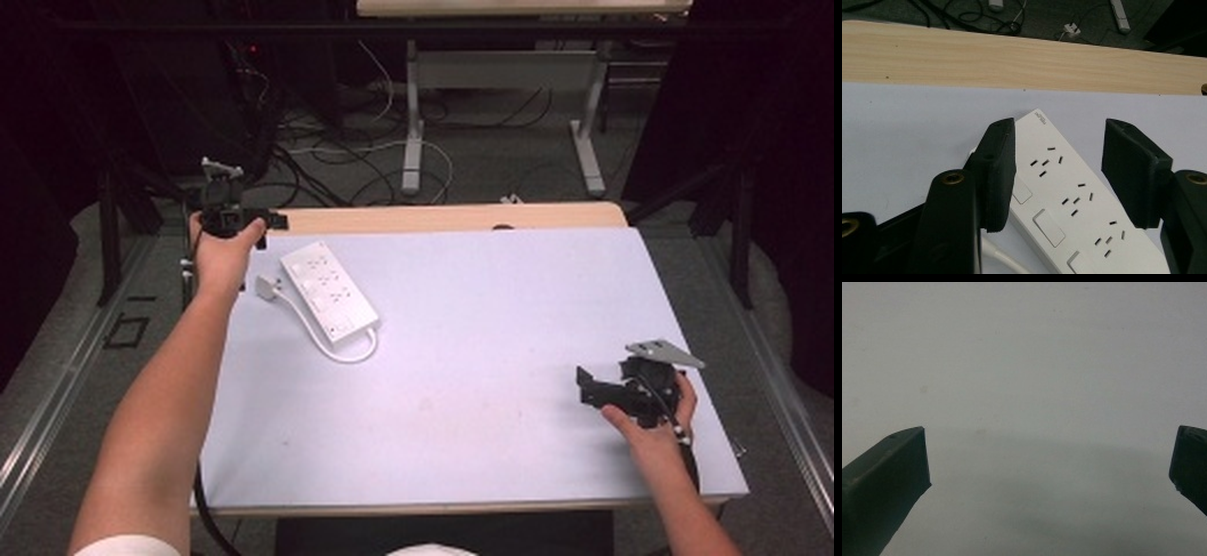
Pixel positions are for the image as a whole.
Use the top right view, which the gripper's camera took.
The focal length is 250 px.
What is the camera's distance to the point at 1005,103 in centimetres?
27.2

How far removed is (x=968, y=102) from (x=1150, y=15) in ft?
5.292

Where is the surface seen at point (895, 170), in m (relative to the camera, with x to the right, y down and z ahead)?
(-0.110, 0.029, 0.221)

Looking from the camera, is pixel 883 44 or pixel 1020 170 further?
pixel 883 44

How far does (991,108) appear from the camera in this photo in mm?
266

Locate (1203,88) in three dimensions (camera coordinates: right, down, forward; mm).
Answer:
(302, -82, 395)

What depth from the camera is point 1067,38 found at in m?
1.201

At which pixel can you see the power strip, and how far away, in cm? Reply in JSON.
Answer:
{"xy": [1069, 200], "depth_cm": 21.9}

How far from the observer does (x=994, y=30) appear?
111.1cm

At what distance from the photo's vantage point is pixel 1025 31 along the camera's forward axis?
1151 mm

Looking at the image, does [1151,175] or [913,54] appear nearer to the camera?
[1151,175]

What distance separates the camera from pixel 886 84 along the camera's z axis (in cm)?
25.0

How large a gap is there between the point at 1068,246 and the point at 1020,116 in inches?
5.40

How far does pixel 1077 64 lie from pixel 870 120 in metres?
0.257

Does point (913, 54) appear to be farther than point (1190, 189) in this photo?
Yes

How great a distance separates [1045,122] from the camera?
246 millimetres

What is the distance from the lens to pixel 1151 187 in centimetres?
7.6

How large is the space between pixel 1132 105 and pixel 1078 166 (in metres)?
0.139
